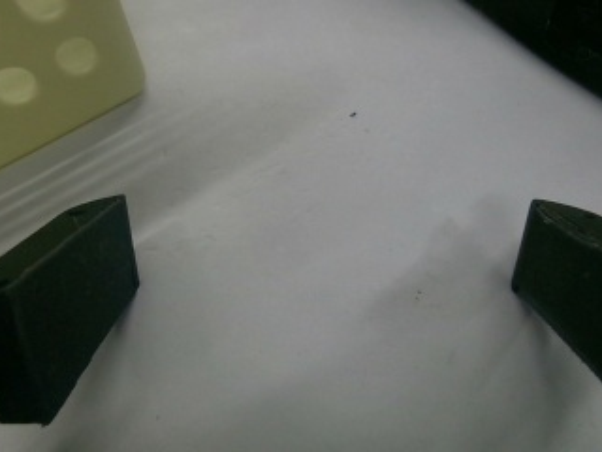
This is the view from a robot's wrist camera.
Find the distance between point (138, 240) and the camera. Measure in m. 0.101 m
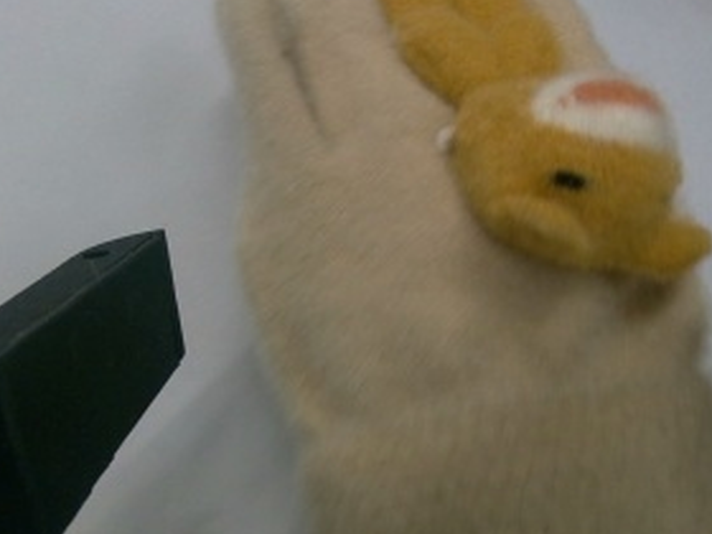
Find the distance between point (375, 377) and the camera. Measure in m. 0.085 m
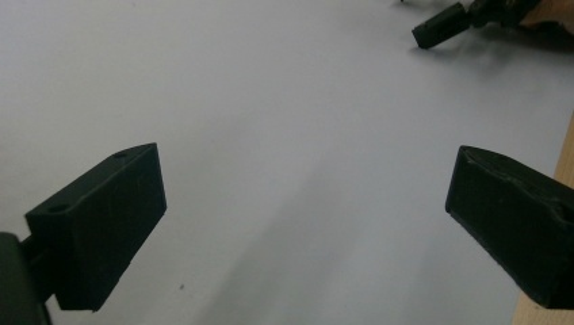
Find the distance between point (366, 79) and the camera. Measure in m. 0.239 m
